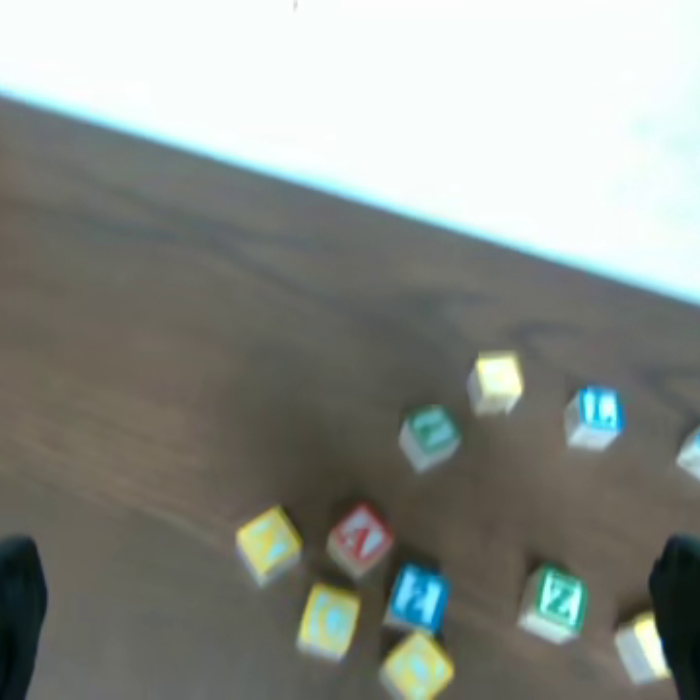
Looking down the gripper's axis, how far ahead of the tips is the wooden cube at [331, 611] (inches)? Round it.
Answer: 7 in
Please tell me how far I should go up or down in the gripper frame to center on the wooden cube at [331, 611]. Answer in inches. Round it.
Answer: down by 9 in
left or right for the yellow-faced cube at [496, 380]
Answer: right
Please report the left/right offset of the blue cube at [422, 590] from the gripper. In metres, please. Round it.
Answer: right by 0.05 m
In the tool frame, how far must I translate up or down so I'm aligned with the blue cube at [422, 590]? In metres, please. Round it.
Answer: down by 0.22 m
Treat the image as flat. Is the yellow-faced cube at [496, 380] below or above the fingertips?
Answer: above
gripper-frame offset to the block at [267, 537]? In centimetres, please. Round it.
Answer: left by 5 cm, down by 20 cm, forward by 22 cm
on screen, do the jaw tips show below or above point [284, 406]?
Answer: below
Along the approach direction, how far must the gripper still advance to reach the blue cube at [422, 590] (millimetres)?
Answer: 204 mm
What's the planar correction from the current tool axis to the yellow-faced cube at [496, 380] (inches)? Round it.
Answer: right by 4 in, down by 6 in
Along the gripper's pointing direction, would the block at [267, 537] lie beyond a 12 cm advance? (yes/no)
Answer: yes
